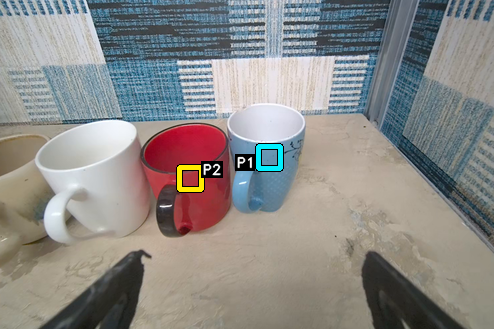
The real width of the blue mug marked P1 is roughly 68 millimetres.
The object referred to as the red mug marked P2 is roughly 115 millimetres long.
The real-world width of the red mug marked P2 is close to 75 millimetres.
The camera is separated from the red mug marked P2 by 202 millimetres.
